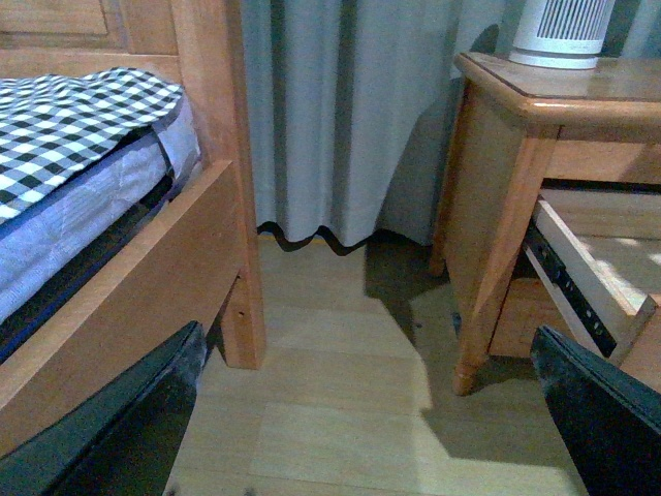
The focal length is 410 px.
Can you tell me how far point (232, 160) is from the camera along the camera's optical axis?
1.676 ft

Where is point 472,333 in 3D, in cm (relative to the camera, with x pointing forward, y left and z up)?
(61.0, -21.1, -11.8)

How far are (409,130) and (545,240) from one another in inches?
19.20

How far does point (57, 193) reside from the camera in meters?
0.273

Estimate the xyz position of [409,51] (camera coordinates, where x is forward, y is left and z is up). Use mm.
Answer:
(794, -154, 392)

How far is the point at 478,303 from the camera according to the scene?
0.571m

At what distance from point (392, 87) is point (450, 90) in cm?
11.4

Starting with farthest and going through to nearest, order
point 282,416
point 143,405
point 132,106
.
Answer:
1. point 282,416
2. point 132,106
3. point 143,405

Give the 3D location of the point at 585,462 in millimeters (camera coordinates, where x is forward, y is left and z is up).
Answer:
(83, -52, -42)

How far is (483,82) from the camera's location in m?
0.555

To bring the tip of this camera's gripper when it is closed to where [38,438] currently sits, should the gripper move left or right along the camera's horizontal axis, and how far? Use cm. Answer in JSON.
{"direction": "left", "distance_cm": 5.4}

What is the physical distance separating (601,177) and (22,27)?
66.5 centimetres

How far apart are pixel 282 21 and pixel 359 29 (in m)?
0.147

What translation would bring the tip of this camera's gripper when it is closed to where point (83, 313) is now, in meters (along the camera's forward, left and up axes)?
(0.165, 0.170, -0.017)

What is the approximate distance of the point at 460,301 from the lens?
2.208ft

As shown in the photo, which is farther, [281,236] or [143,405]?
[281,236]

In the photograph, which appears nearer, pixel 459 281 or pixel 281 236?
pixel 459 281

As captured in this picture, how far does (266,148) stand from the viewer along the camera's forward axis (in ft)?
2.959

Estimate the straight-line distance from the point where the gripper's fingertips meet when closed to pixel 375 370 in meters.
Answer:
0.652

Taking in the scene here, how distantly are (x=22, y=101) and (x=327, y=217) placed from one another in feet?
2.318

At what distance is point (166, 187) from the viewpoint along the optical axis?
0.417 metres

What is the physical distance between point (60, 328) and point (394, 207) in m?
0.801

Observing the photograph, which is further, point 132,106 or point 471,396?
point 471,396

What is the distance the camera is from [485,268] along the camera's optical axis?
0.535m

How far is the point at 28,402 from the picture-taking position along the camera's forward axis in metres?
0.221

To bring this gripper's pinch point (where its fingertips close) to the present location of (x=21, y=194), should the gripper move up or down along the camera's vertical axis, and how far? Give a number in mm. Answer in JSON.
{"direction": "up", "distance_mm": 58}

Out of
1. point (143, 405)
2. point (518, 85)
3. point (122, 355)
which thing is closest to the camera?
point (143, 405)
